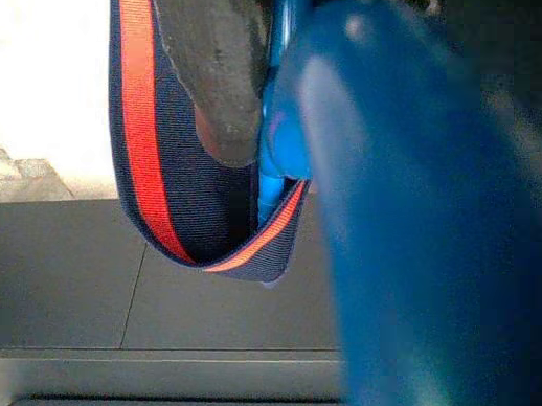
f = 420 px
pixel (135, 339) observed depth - 624 millimeters
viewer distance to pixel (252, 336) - 617 millimeters
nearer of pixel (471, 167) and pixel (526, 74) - pixel (471, 167)
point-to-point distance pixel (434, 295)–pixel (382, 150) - 14 millimeters
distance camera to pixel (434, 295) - 34 millimeters
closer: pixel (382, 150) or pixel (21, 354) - pixel (382, 150)
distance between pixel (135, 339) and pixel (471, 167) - 663 millimeters
